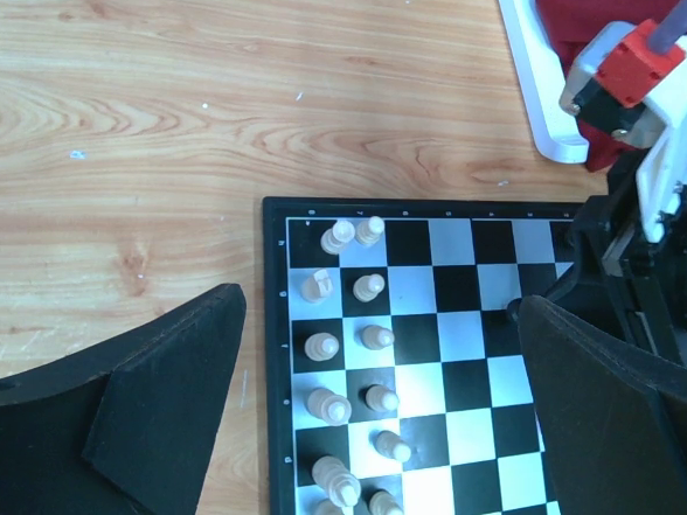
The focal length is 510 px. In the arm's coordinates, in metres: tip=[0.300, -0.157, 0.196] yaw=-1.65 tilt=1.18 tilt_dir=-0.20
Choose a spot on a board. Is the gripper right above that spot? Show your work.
Board: at (464, 255)
Where the gripper would land: (309, 342)
Gap right in the image ≈ 0.106 m
Gap up in the image ≈ 0.065 m
Image right, in the arm's axes = (cos(yaw), sin(yaw)) = (cos(-1.65), sin(-1.65)) = (-0.079, -0.997)
Image up, in the arm's axes = (-sin(yaw), cos(yaw)) = (0.997, -0.079)
Move = gap right · image right + gap up · image up = 0.106 · (-0.079, -0.997) + 0.065 · (0.997, -0.079) = (0.056, -0.111) m
Goal = tip + move = (0.300, -0.157) + (0.056, -0.111) = (0.356, -0.268) m
Length of the move = √(0.056² + (-0.111)²) = 0.124 m
Lined up (within 0.02 m)? 0.124 ≥ 0.02, so no
